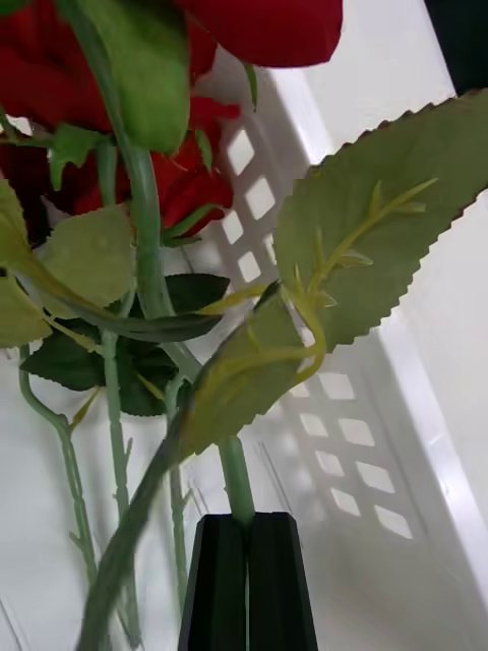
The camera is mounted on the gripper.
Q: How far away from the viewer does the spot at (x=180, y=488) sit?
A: about 22.3 cm
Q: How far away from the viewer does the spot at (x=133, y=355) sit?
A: about 20.9 cm
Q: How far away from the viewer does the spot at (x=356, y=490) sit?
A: about 21.6 cm
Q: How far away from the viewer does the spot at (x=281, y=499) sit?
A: about 24.5 cm
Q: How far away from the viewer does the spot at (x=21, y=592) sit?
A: about 19.8 cm
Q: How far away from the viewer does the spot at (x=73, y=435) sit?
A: about 21.3 cm
